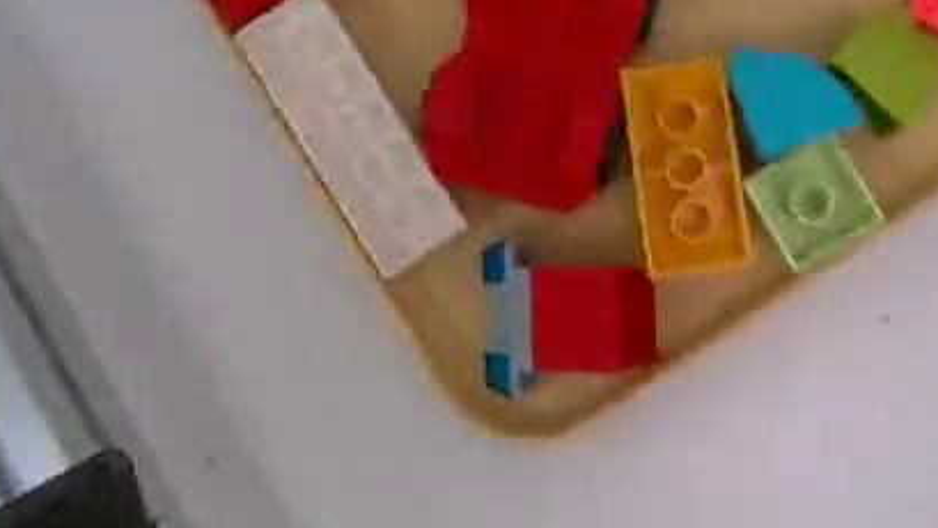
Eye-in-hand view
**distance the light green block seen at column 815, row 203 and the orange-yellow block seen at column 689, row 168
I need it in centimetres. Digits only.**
4.0

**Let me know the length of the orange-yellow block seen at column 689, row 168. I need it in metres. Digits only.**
0.065

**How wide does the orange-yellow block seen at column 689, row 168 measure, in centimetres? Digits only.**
3.2

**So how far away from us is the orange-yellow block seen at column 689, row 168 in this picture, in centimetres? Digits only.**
27.9

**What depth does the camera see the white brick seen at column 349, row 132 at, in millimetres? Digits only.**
293

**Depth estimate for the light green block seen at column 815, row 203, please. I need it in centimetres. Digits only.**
27.5

